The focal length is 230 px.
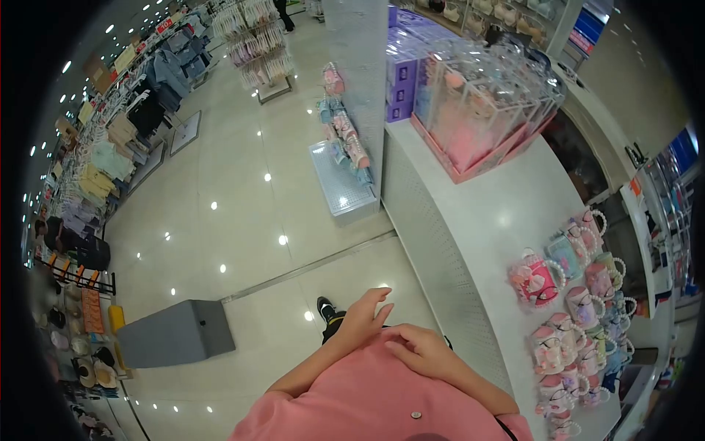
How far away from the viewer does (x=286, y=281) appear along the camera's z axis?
4.933 ft

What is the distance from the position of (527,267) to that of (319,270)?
4.132 feet

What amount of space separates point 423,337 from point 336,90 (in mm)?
1136

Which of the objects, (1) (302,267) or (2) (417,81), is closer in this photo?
(2) (417,81)

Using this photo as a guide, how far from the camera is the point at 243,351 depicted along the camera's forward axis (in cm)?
149.7

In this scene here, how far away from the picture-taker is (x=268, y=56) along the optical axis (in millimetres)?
1556

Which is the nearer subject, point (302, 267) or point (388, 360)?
point (388, 360)

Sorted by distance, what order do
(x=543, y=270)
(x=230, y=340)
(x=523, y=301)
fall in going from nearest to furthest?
(x=543, y=270)
(x=523, y=301)
(x=230, y=340)

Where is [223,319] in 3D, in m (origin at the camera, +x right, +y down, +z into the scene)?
(-1.105, 0.650, 1.403)

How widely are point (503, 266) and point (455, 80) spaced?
0.54 meters

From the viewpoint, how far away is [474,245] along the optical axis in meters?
0.60

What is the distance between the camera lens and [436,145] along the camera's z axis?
0.65 metres

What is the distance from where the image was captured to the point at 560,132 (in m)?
1.50

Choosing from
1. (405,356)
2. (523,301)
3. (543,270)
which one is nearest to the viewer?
(405,356)

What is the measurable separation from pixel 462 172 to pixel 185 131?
388.3 cm

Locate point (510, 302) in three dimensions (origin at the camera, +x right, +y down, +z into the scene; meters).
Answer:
(0.438, 0.204, 0.558)

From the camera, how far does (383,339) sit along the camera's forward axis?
1.221 ft

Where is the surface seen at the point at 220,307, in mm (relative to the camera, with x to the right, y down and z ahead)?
(-1142, 563, 1439)

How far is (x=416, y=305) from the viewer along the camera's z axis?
4.454 ft

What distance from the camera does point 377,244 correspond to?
1478 mm

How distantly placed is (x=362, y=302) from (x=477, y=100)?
495mm

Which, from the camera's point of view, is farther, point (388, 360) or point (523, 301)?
point (523, 301)

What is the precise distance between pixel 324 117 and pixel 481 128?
971mm
